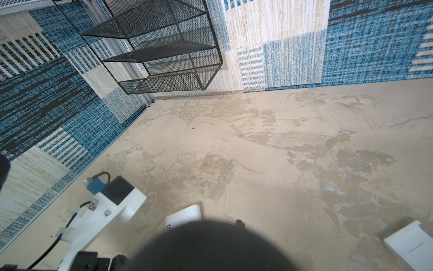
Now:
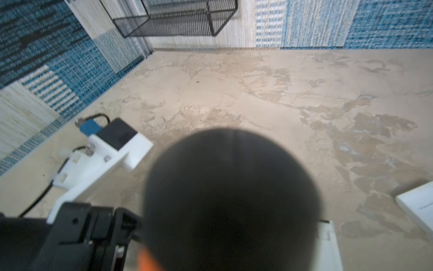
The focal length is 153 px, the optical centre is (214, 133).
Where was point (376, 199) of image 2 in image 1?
[366, 243]
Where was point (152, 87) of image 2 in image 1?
[153, 136]
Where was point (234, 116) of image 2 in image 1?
[227, 161]
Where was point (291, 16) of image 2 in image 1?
[270, 63]
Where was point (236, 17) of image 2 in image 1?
[223, 68]
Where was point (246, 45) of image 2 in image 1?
[235, 88]
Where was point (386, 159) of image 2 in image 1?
[370, 197]
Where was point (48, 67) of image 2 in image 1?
[62, 128]
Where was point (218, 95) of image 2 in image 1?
[212, 140]
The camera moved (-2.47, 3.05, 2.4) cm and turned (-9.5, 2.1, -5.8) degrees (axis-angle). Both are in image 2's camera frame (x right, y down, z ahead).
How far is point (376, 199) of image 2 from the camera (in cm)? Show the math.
Same point in image 1: (366, 243)
Lens distortion: small, but non-square pixels can throw off triangulation
Depth by eye ≈ 15.4 cm
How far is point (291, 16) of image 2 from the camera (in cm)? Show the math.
Same point in image 1: (270, 63)
Lens distortion: small, but non-square pixels can throw off triangulation
Depth by eye ≈ 34.7 cm
